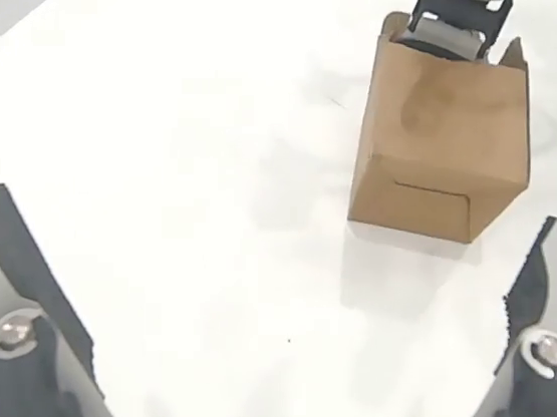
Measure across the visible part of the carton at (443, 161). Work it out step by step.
Actual size ≈ 10.6 cm
Endpoints: (429, 236), (462, 61)
Size in pixels = sqrt((462 - 429)^2 + (236 - 61)^2) = 178 px
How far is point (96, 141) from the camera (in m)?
0.334
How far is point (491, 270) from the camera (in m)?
0.295
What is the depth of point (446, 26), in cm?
27.6
